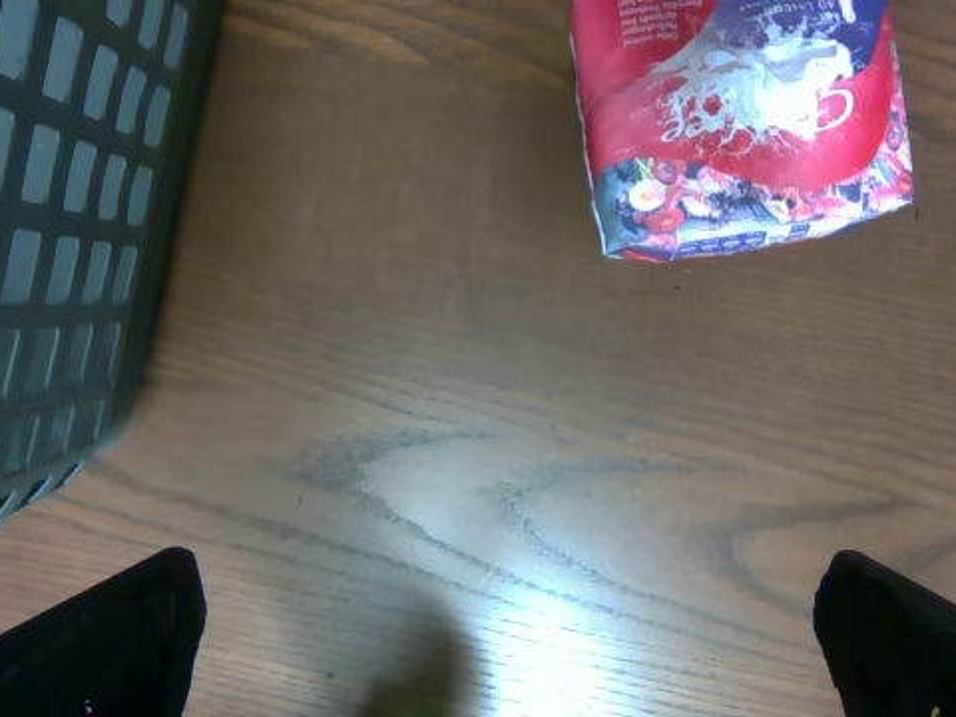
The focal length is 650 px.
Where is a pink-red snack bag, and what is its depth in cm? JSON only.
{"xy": [745, 108], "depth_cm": 26.3}
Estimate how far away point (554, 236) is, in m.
0.333
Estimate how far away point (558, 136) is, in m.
0.330
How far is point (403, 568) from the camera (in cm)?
34.8
